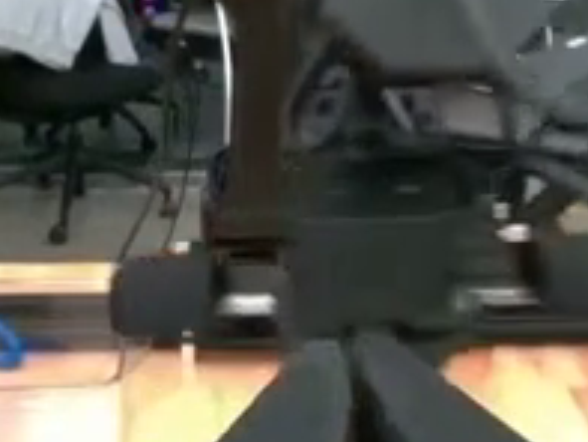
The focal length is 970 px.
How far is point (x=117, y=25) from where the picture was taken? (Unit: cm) 300.1 cm
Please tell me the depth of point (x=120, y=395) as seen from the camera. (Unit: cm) 77.1 cm
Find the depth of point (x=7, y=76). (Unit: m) 3.009 m
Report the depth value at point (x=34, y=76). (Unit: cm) 301.0 cm
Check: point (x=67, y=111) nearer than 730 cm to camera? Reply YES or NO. YES
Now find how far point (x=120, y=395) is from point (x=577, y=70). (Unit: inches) 37.0 in
